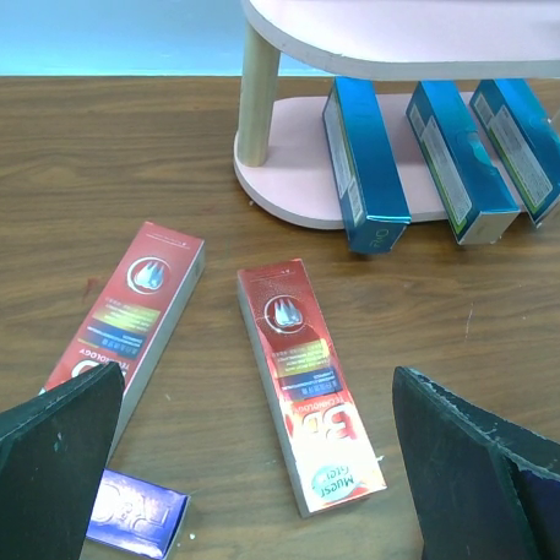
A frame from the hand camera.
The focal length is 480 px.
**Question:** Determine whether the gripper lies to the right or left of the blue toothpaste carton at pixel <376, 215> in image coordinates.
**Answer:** left

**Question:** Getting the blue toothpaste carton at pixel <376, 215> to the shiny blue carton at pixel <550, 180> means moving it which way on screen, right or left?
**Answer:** right

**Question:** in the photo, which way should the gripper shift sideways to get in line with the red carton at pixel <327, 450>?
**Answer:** right

